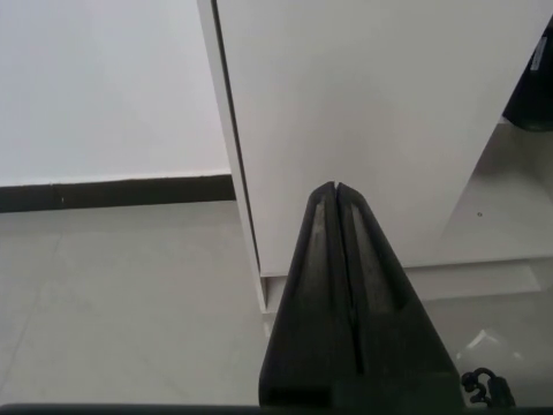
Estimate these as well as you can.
Say which is more distant from the camera: the surface at (99, 224) or the surface at (6, 392).
Answer:
the surface at (99, 224)
Say which is more distant from the camera: the surface at (548, 325) or the surface at (433, 235).
Answer:
the surface at (548, 325)
What's the camera's distance to the surface at (522, 183) in cm?
Answer:
64.1 cm
From where this photo was taken, how far away is the surface at (174, 301) in cm?
Answer:
71.3 cm
More than 40 cm between the camera and the surface at (19, 68)? Return a boolean.
Answer:
true
How far apart are the surface at (433, 235) and the surface at (6, 392) in real space, point to point in cm?
Answer:
72.8 cm
